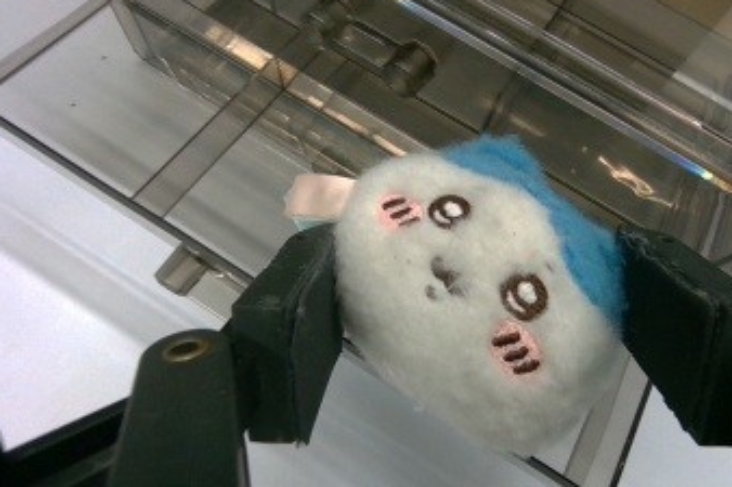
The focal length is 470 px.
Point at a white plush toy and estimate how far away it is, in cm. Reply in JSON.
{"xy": [479, 269], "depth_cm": 7.0}
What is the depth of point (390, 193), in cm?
8.1
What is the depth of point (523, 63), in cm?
10.5
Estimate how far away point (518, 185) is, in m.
0.08
